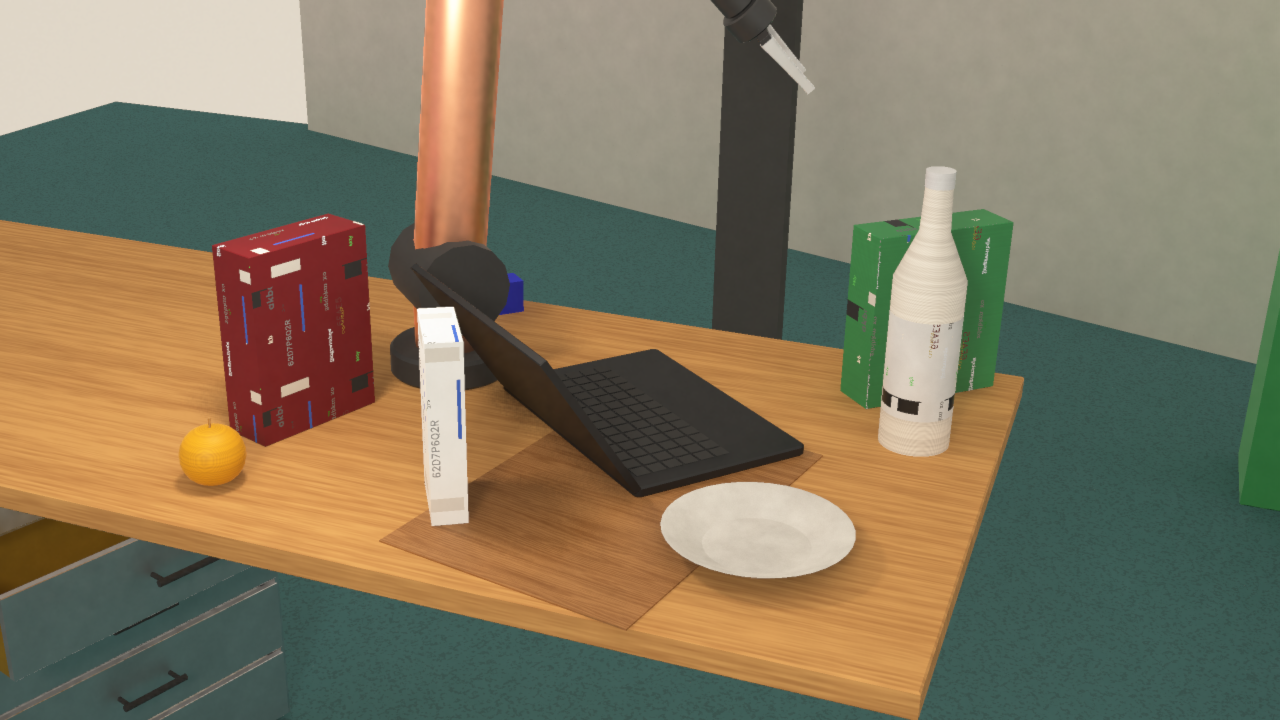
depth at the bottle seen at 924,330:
1.46 metres
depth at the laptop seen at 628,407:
1.58 metres
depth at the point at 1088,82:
4.33 metres
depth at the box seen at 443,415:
1.31 metres
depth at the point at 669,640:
1.20 metres
